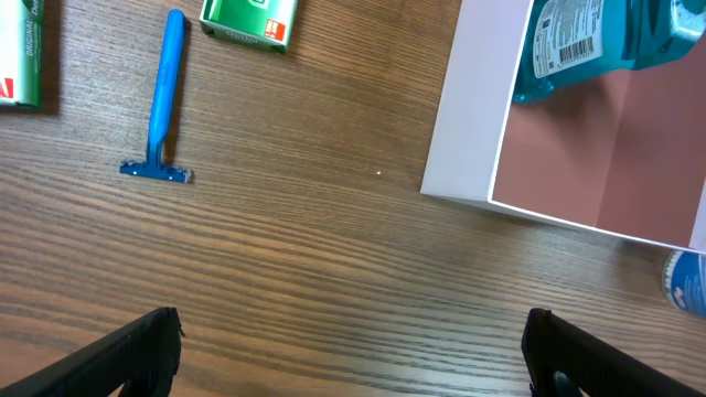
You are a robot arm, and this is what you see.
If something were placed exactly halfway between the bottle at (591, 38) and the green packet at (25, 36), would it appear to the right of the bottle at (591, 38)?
no
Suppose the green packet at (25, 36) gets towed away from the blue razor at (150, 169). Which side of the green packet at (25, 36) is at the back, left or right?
right
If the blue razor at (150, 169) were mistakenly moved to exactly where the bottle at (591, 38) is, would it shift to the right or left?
right
